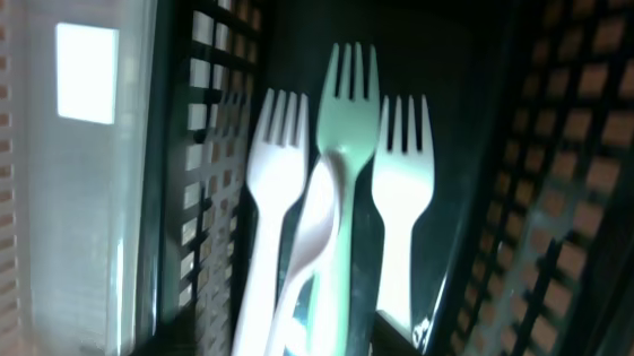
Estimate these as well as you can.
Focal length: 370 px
Image vertical correction to aim the jaws at the white fork at (279, 147)	up
the white handle at (259, 294) offset left or right of the fingertips	left: 0.4 inches
depth to the white fork at (279, 147)	6.4 inches
sensor-to-white handle at (259, 294) distance	7.1 inches
